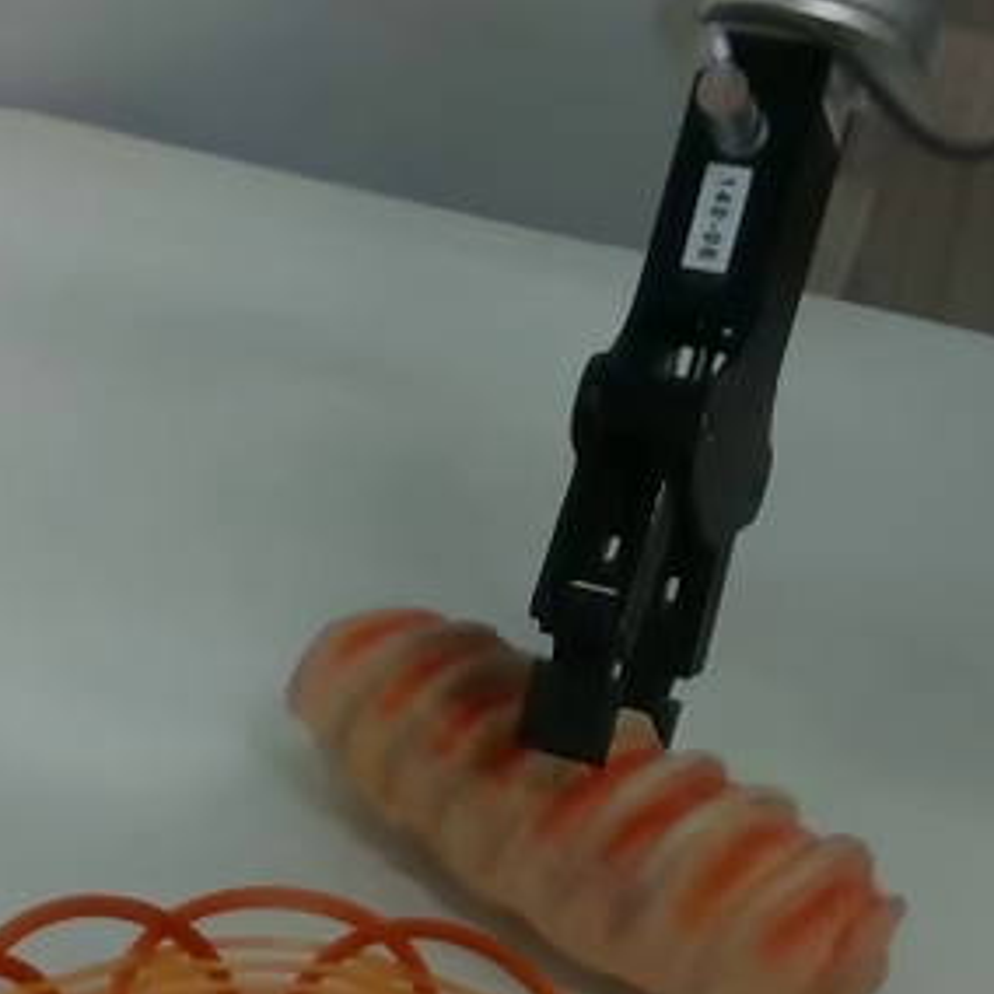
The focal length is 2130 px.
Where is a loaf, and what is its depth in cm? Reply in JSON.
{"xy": [680, 869], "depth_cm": 42.2}
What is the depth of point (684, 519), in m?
0.410
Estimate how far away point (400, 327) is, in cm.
74.2
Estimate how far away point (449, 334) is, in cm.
74.2
